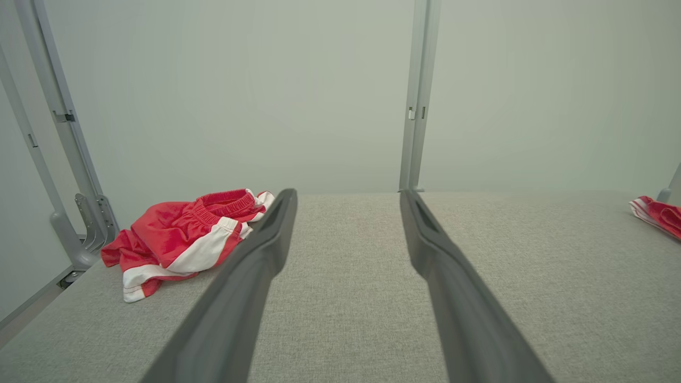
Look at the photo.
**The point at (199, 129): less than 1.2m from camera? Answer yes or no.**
Yes.

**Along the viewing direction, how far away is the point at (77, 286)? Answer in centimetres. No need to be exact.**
32cm.

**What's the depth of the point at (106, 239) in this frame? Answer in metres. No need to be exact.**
0.91m.

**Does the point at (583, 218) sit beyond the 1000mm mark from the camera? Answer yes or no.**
No.

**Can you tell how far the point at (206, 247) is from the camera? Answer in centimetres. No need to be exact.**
30cm.

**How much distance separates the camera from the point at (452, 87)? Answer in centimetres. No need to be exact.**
76cm.

